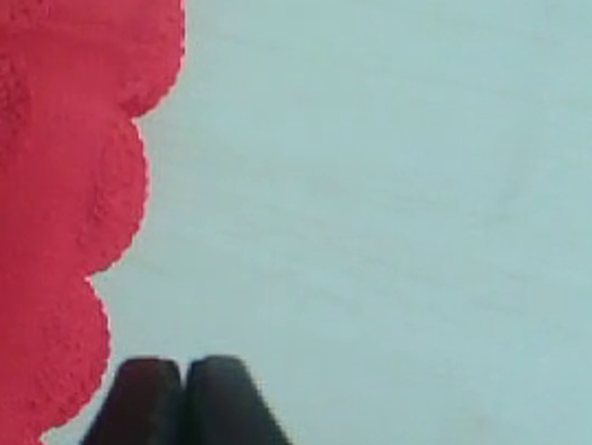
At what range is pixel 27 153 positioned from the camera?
0.779 ft

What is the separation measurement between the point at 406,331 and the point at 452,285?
1.6 cm

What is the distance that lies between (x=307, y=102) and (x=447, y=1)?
0.139 feet

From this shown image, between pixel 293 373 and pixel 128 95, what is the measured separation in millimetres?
74

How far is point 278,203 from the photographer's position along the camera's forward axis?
0.830 feet

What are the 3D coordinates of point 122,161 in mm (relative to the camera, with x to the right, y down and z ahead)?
(-39, -14, 242)

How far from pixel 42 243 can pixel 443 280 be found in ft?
0.31

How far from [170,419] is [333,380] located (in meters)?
0.16

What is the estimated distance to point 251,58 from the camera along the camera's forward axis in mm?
250

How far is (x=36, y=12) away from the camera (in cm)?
23.7

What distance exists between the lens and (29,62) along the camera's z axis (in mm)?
237

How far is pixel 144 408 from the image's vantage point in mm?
102

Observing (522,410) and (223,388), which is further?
(522,410)

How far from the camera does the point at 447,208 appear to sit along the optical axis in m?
0.26

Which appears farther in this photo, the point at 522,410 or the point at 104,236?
the point at 522,410

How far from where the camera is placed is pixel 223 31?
24.8 centimetres

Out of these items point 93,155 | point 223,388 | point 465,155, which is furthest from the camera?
point 465,155

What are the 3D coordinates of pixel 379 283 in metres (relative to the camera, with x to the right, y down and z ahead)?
(0.019, 0.014, 0.260)

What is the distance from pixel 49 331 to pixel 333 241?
2.70 inches

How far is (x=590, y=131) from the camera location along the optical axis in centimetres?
27.2

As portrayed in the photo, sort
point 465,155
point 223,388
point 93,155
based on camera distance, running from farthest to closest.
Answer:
point 465,155, point 93,155, point 223,388

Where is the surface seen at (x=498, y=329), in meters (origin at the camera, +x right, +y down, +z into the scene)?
(0.047, 0.025, 0.267)
